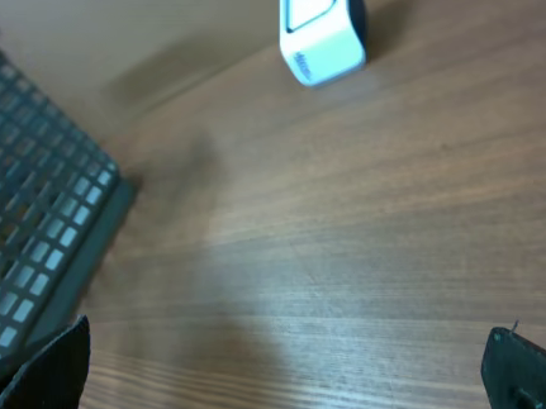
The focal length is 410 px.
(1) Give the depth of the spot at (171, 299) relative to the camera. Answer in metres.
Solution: 0.428 metres
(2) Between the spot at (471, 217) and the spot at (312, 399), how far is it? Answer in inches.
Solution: 6.2 inches
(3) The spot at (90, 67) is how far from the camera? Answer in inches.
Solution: 32.5 inches
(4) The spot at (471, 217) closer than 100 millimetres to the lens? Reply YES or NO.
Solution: NO
